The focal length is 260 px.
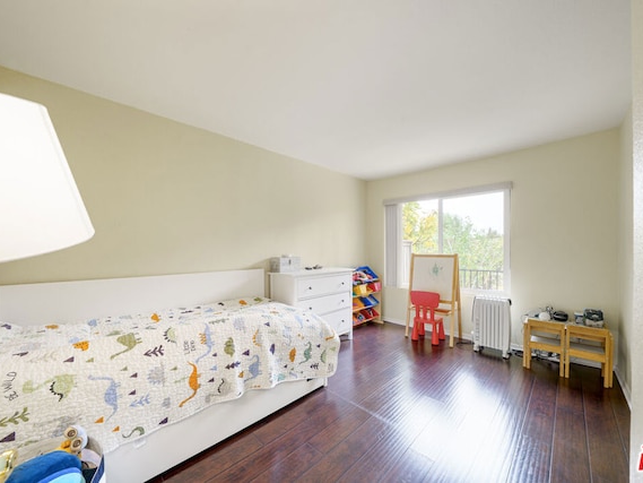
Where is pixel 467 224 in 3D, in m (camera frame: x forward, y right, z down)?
(3.50, 2.01, -0.23)

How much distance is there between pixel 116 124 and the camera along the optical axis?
221 centimetres

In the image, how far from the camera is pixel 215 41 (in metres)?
1.55

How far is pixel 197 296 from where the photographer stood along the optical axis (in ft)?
8.52

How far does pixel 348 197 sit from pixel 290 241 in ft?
4.51

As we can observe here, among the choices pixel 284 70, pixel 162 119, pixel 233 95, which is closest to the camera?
pixel 284 70

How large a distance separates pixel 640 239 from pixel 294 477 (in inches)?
70.1

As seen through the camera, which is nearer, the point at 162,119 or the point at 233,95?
the point at 233,95

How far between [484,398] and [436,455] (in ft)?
2.76

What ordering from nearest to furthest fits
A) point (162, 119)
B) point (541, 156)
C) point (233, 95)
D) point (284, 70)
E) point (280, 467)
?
1. point (280, 467)
2. point (284, 70)
3. point (233, 95)
4. point (162, 119)
5. point (541, 156)

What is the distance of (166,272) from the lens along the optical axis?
2459 millimetres

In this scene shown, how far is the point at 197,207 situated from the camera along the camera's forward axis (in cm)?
266

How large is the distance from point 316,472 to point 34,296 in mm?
2198

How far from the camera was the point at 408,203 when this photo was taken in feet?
13.4

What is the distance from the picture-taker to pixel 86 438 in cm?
112

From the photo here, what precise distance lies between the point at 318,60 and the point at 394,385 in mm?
2612

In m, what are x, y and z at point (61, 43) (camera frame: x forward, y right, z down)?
(1.59, -1.52, -1.16)

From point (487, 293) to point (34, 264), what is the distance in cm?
445

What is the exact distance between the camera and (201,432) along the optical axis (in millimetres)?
1621

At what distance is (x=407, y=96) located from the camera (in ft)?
6.63

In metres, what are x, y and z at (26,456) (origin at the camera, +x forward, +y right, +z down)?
(1.11, -1.20, 0.88)

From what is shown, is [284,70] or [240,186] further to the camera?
[240,186]

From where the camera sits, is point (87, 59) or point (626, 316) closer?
point (87, 59)
